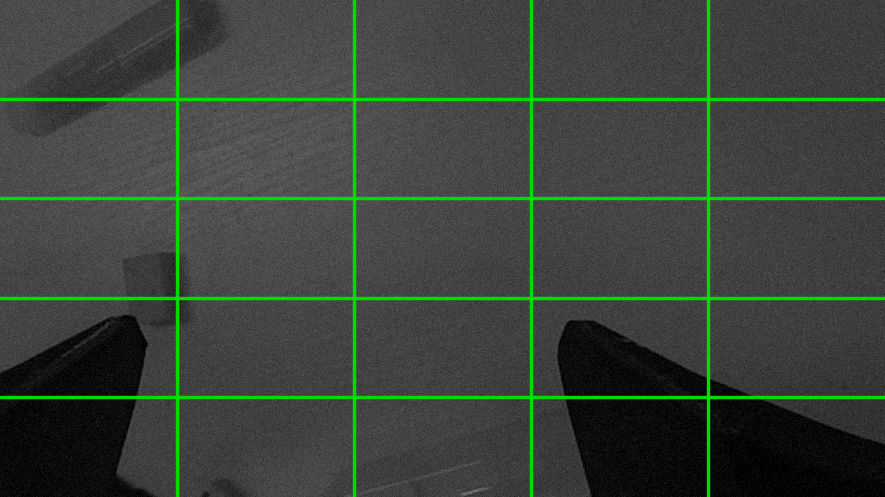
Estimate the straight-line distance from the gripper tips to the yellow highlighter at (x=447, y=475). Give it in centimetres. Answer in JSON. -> {"estimate_cm": 16.3}
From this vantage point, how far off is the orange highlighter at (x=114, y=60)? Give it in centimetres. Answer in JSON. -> {"estimate_cm": 33.5}
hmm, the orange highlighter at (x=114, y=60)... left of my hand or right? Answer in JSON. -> {"estimate": "left"}
